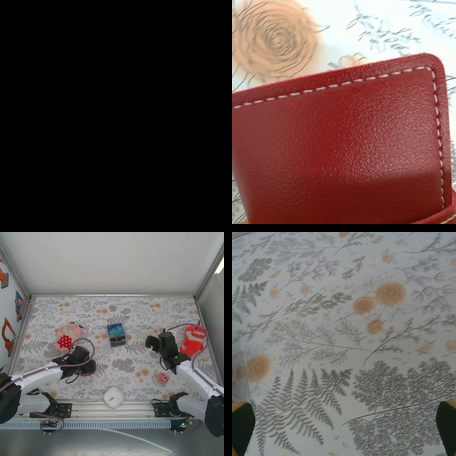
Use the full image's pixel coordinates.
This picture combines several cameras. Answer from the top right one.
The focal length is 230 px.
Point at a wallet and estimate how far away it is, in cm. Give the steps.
Pixel: (348, 175)
Endpoints: (243, 203), (450, 164)
Size in the image = sqrt((450 - 243)^2 + (203 - 164)^2) = 211 px
True size: about 5.6 cm
Depth = focal length * true size / size in the image = 230 * 5.6 / 211 = 6.1 cm
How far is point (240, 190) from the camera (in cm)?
6.0
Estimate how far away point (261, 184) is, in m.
0.058
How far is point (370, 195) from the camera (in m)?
0.059
